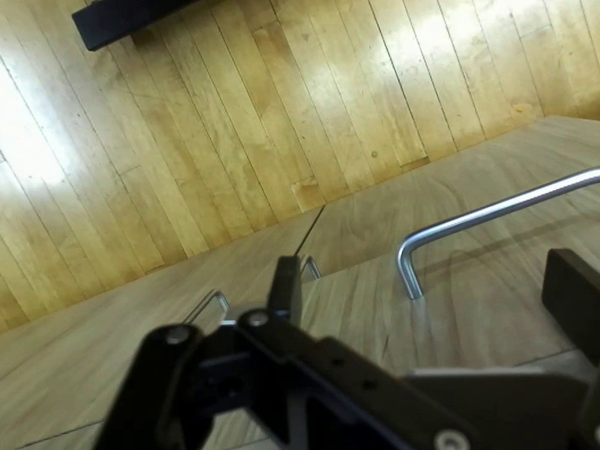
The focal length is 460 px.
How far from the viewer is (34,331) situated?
94.8cm

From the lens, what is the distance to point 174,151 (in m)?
1.008

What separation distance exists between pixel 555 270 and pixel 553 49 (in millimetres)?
838

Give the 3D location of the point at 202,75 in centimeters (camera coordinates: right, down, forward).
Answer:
(-19.7, -30.7, 95.2)

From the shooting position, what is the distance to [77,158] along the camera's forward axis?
1057 millimetres

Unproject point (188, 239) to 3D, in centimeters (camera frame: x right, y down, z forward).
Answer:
(-25.0, 3.3, 105.7)

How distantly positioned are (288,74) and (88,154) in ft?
1.588

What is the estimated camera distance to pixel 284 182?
3.214ft

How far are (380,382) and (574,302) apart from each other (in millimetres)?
88

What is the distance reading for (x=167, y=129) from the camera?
99.8 centimetres

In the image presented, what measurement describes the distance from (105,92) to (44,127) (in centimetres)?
17.0

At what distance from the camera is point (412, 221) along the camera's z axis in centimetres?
54.9

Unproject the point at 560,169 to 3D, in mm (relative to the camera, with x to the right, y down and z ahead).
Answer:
(290, -62, 487)

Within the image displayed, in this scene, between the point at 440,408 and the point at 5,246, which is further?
the point at 5,246

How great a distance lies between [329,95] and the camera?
2.997 ft

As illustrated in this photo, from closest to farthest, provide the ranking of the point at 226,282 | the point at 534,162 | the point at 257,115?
1. the point at 534,162
2. the point at 226,282
3. the point at 257,115

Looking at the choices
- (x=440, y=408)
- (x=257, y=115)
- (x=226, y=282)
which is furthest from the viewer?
(x=257, y=115)

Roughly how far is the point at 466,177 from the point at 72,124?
2.784 feet

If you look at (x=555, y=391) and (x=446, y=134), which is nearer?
(x=555, y=391)

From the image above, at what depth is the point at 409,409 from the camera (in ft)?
0.243

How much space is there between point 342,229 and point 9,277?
3.025 ft

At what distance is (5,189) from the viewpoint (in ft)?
3.648

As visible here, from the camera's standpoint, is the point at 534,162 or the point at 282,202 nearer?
the point at 534,162
